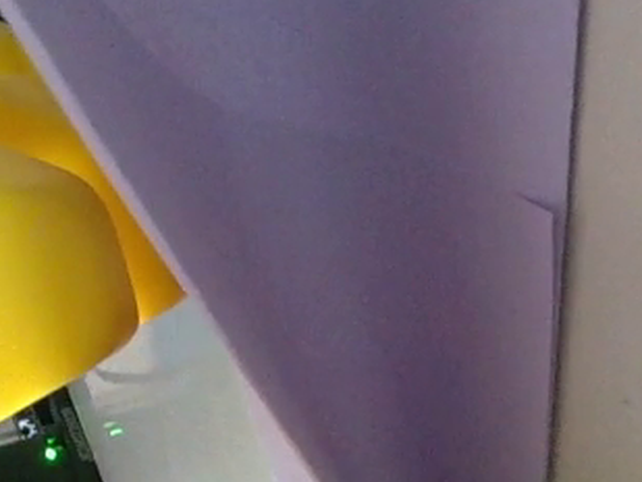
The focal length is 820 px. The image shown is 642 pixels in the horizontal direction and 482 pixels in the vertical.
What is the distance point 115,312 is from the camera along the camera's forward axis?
2.86 inches

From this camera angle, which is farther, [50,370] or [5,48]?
[5,48]

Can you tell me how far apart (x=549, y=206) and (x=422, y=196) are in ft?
0.038

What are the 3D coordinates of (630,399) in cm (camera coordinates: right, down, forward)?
(2.4, 1.2, 6.0)

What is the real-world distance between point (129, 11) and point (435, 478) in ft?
0.165

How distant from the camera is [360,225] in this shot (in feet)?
0.237

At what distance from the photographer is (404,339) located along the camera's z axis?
7.5 cm

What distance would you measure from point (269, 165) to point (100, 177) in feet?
0.065

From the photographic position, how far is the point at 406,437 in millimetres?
78

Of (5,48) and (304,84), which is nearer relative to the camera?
(304,84)

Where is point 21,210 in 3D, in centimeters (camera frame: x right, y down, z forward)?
(-2.3, -0.2, 6.7)

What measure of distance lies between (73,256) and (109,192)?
12 mm

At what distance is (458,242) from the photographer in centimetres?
7.0

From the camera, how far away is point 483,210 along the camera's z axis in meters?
0.068

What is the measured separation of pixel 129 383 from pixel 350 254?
22.8 centimetres

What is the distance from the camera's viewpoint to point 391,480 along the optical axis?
0.262 ft

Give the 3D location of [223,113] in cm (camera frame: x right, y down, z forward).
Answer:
(-0.8, -1.0, 6.9)

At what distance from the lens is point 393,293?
0.074 m

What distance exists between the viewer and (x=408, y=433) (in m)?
0.078
